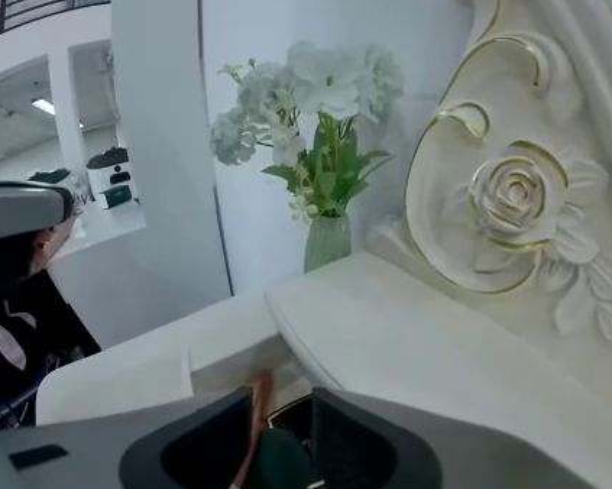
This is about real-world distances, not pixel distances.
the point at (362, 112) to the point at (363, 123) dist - 11.3cm
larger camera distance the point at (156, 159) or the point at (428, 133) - the point at (156, 159)
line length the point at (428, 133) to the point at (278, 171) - 12.3cm
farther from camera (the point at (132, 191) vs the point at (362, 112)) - the point at (132, 191)
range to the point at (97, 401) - 13.0cm
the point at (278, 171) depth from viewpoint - 18.9cm
